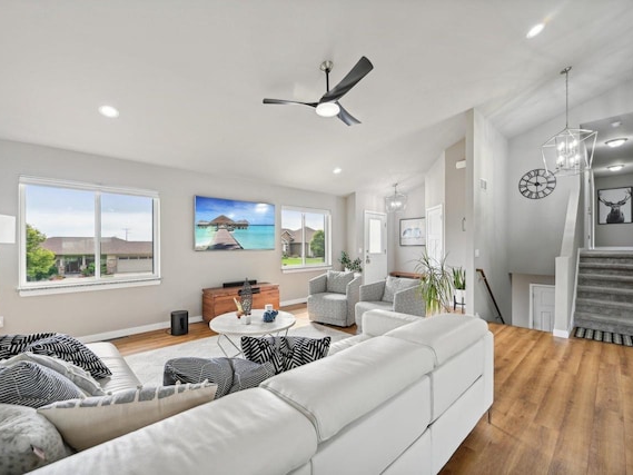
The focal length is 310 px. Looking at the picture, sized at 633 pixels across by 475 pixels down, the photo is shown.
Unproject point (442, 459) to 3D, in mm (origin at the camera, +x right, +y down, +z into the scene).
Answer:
(614, 1092, 1523)

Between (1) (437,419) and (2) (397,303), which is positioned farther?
(2) (397,303)

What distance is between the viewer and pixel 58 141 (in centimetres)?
340

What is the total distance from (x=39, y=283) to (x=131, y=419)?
3.82 metres

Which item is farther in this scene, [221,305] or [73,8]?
[221,305]

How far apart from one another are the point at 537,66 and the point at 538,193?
2596 millimetres

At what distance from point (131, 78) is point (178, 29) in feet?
2.33

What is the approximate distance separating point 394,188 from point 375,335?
5460 millimetres

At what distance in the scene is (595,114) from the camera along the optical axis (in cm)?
522

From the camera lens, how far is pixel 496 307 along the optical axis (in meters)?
4.96

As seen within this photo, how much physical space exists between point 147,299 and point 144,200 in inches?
55.6

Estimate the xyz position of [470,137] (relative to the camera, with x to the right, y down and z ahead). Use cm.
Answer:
(215, -141, 438)

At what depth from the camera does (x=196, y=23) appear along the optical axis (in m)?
2.24

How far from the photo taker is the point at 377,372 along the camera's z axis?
1129 millimetres

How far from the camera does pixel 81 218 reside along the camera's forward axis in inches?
149

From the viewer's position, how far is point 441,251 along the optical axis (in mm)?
5970

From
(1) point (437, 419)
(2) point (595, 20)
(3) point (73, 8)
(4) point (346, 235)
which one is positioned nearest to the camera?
(1) point (437, 419)

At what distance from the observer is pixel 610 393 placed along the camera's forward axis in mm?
2518

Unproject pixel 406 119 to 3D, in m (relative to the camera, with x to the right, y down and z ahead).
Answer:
(1.20, -1.58, 4.13)

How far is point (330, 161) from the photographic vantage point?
16.8 ft

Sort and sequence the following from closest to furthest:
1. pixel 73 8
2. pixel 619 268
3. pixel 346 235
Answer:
pixel 73 8
pixel 619 268
pixel 346 235

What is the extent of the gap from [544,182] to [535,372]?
4.05 m

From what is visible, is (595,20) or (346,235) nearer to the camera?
(595,20)
